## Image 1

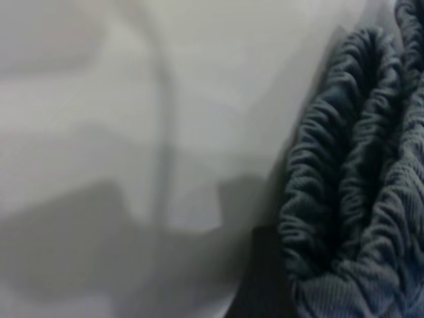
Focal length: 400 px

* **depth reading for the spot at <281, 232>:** 0.12 metres
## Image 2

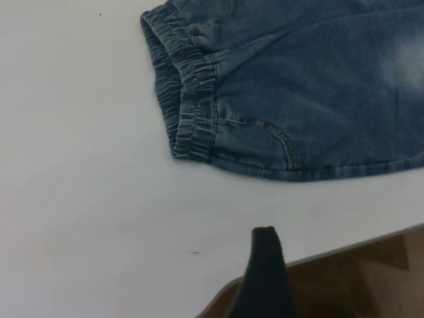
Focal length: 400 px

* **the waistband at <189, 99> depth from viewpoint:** 0.48 metres
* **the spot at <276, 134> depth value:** 0.46 metres
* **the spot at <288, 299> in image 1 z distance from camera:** 0.09 metres
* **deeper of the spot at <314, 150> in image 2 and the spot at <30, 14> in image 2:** the spot at <30, 14> in image 2
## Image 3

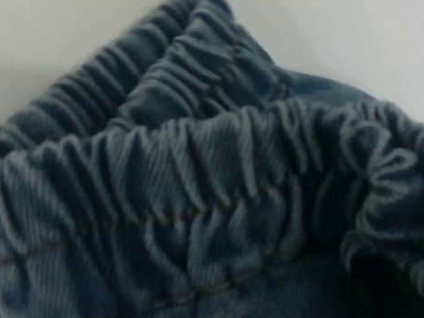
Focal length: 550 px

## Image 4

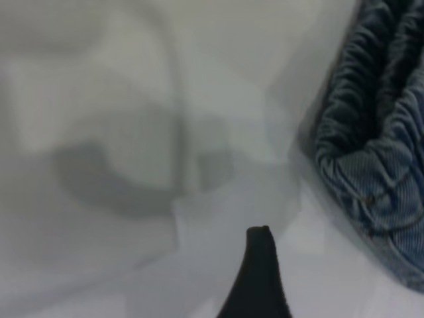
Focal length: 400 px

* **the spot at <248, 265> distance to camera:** 0.10 metres
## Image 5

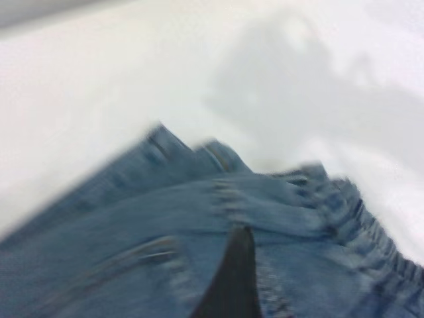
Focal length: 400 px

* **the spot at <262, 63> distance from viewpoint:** 0.31 metres
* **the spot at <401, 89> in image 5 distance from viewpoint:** 0.33 metres
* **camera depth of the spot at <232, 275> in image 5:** 0.10 metres
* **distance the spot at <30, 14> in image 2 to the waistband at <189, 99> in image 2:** 0.31 metres
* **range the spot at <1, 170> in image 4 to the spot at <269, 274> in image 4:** 0.07 metres
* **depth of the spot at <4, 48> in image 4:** 0.11 metres
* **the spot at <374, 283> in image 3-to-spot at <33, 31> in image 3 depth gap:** 0.03 metres
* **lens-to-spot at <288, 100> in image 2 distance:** 0.47 metres
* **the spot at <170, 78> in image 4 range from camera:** 0.13 metres
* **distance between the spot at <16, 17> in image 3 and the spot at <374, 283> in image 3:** 0.11 metres
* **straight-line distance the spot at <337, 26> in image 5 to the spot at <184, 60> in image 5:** 0.14 metres
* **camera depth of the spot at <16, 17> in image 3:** 0.14 metres
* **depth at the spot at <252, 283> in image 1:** 0.09 metres
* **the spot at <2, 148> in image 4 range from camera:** 0.11 metres
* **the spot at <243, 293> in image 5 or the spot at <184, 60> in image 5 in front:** the spot at <243, 293> in image 5
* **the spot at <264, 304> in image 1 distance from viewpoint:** 0.09 metres
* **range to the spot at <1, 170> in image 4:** 0.11 metres
